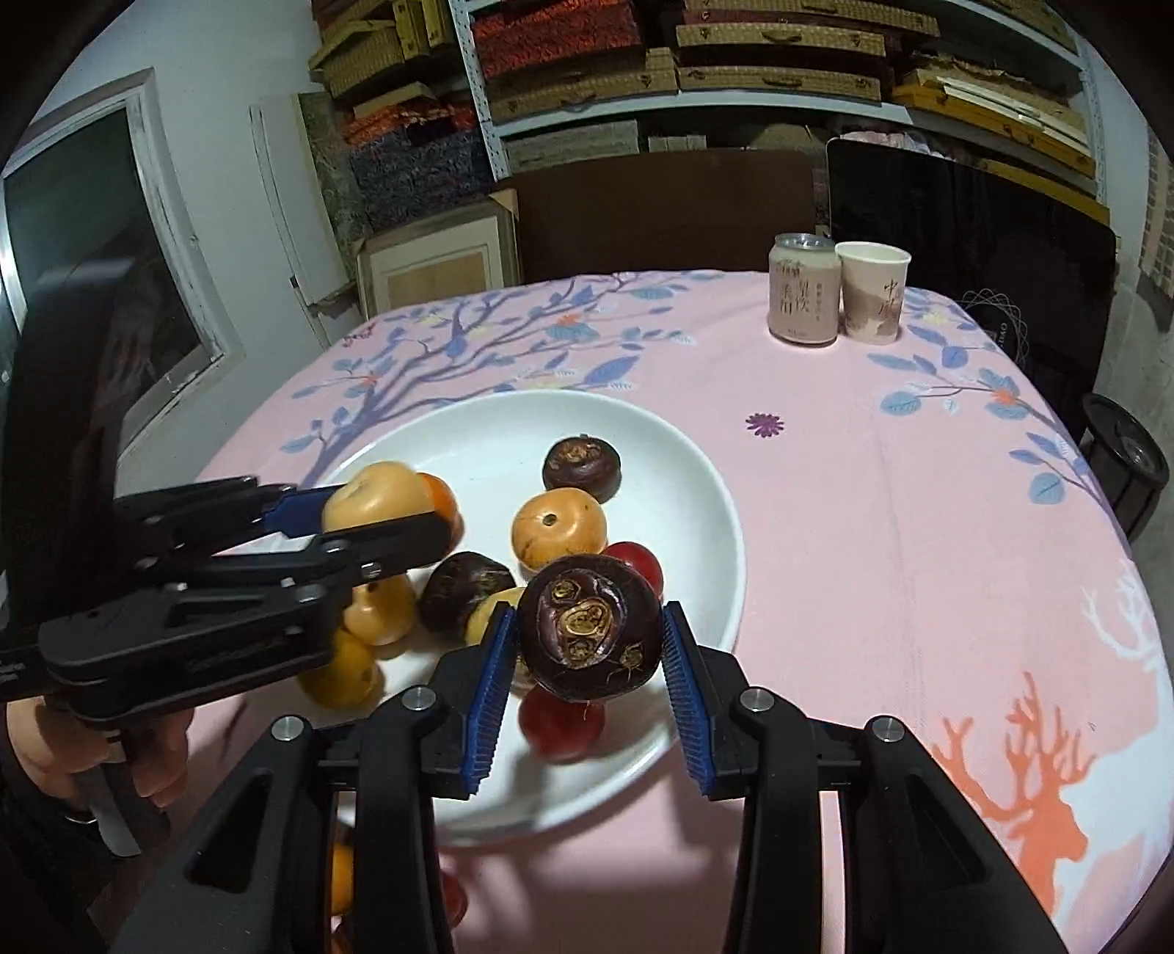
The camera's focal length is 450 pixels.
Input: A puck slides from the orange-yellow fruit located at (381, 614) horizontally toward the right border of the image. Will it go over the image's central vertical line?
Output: Yes
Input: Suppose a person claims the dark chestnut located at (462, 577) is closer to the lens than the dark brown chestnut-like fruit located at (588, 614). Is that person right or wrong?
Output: Wrong
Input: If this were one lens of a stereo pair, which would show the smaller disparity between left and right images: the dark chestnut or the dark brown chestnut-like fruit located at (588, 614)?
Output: The dark chestnut
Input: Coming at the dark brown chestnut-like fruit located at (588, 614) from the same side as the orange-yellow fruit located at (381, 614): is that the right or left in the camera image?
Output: Left
